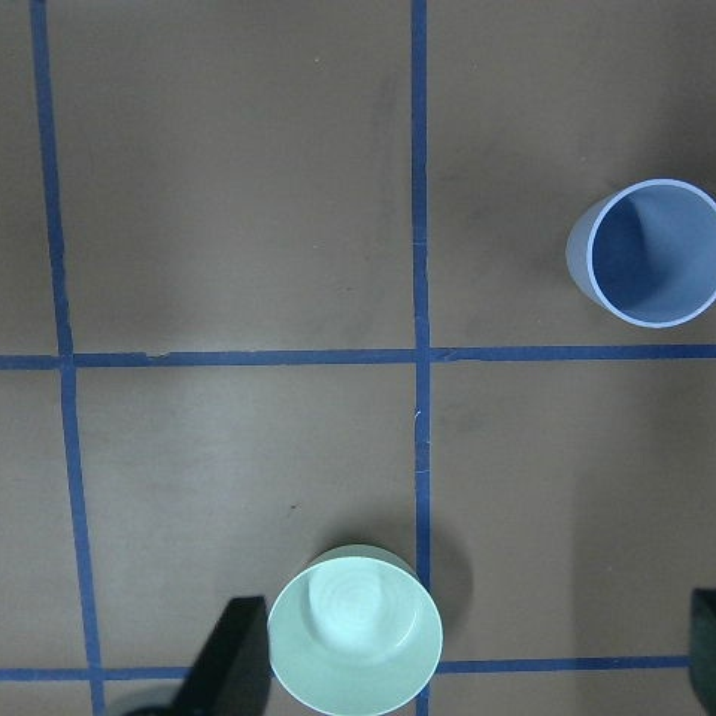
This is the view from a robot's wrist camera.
Along the approach vector, what's the offset from the TCP to the mint-green bowl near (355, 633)?
335 mm
The mint-green bowl sits on which side of the fingers, left or right?
left
Say whether I should move up or down, in my camera's view, to point at the mint-green bowl.
down
